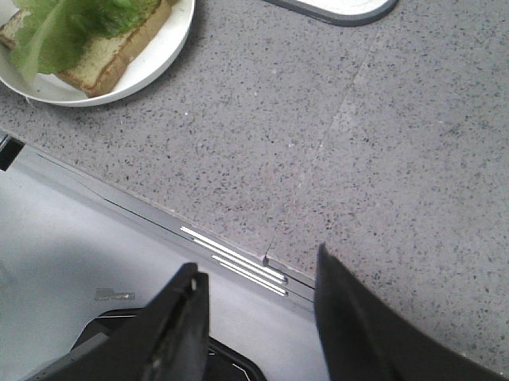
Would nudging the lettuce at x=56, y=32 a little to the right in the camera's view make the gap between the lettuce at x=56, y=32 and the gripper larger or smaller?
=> smaller
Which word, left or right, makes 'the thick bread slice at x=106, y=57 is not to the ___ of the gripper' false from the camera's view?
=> left
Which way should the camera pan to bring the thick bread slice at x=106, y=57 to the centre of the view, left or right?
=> left
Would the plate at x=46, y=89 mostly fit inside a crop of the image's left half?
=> yes
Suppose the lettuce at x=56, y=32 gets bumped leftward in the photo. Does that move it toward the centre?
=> no
